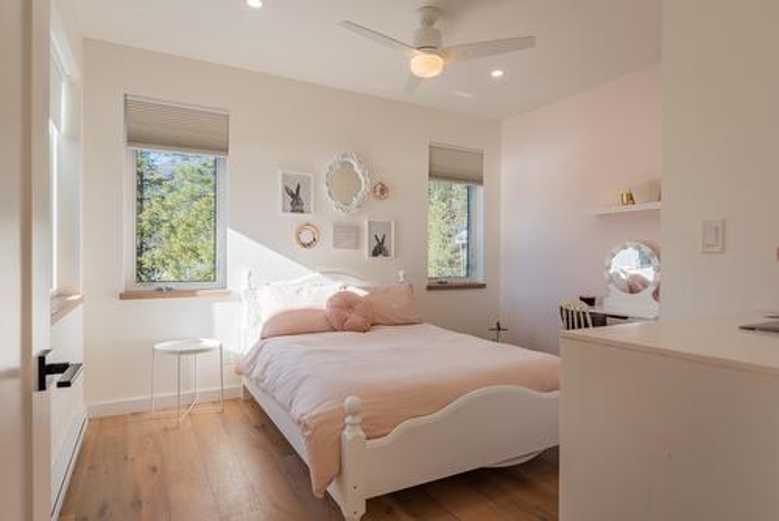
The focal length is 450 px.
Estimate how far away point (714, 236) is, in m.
1.47
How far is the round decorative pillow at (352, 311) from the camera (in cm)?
333.0
